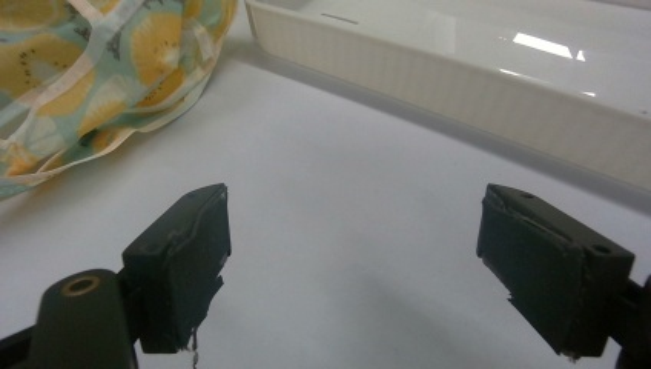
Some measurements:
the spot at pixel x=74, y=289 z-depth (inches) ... 2.4
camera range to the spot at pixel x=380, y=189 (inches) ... 6.9
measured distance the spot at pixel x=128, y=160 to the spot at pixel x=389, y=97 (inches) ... 6.4
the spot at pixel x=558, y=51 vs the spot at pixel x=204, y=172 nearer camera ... spot at pixel x=204, y=172
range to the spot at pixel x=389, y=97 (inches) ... 8.6
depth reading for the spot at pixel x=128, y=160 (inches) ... 7.5
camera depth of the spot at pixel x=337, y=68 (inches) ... 8.5
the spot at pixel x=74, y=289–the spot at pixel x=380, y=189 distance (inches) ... 5.4
